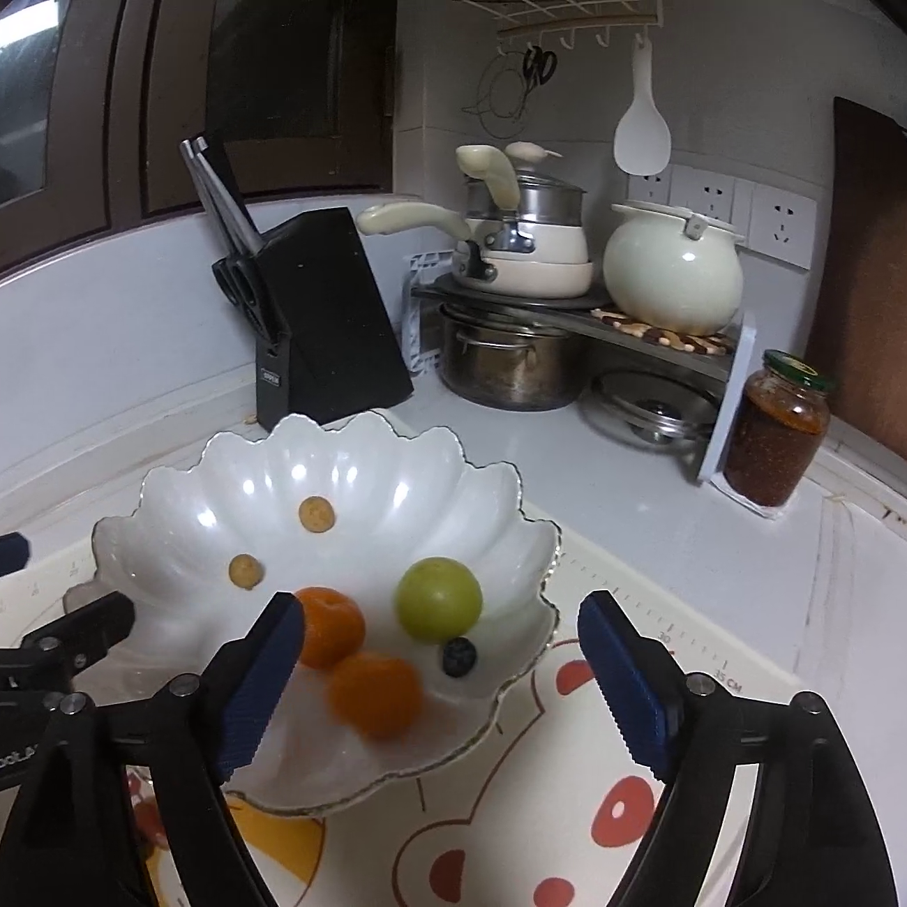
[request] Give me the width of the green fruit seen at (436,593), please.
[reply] 1.9 in.
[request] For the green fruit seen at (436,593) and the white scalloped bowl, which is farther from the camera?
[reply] The white scalloped bowl.
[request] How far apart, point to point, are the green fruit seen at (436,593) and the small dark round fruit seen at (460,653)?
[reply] 1.3 in.
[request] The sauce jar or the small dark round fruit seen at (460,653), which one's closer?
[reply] The small dark round fruit.
